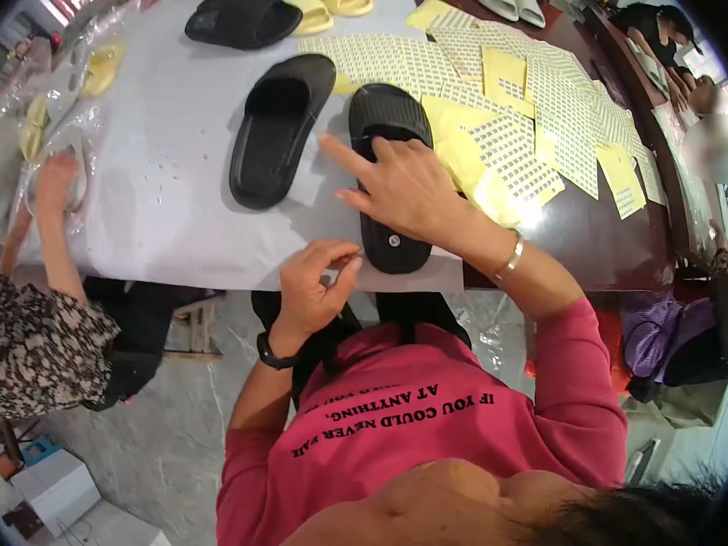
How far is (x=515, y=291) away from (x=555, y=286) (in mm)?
48

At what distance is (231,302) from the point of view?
1.104 m

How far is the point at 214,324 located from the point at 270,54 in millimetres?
1082

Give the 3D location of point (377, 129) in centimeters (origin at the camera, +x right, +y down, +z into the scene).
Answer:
(1.6, -15.7, 27.8)

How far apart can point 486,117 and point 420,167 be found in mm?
233

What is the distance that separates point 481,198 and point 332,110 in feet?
0.790

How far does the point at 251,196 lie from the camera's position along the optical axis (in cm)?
31.6

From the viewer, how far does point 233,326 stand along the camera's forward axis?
1096 mm

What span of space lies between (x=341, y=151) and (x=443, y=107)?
8.52 inches

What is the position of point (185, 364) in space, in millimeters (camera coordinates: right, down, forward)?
(-832, 431, 1066)

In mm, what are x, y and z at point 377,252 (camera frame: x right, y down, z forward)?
(17, -25, 332)

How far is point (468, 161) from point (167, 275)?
457 mm

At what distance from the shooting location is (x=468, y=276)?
13.28 inches

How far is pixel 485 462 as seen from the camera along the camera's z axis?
166 millimetres

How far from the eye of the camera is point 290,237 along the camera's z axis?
33.0 centimetres

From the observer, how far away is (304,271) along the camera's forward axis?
27.5cm

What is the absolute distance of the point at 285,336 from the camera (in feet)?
1.005

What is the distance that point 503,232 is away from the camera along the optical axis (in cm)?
24.8
